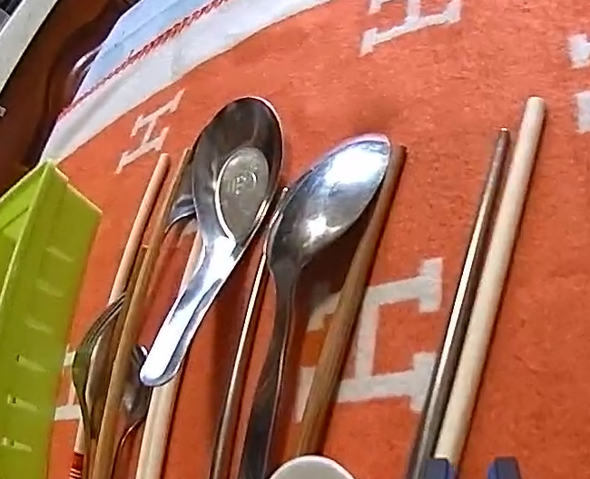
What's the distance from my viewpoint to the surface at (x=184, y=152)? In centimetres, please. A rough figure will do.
Roughly 28 centimetres
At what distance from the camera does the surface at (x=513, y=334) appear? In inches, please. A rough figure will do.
Roughly 5 inches
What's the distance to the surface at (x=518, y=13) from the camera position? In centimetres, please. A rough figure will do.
Roughly 19 centimetres
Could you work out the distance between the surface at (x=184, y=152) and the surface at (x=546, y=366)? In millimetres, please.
Roughly 208 millimetres
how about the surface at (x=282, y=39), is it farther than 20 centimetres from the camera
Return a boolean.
True
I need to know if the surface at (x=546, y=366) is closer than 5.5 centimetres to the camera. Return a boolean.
False
